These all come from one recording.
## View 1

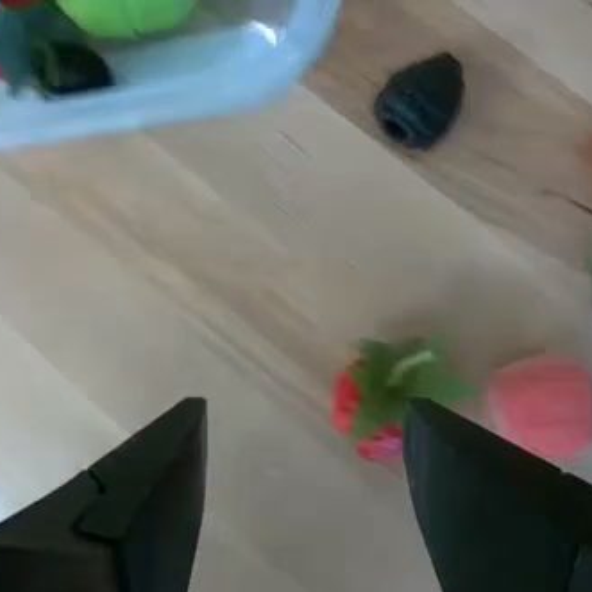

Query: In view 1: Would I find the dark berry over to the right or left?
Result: right
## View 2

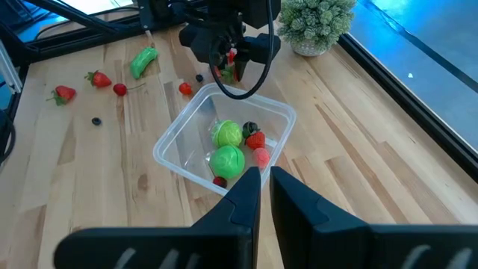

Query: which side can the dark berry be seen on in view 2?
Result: left
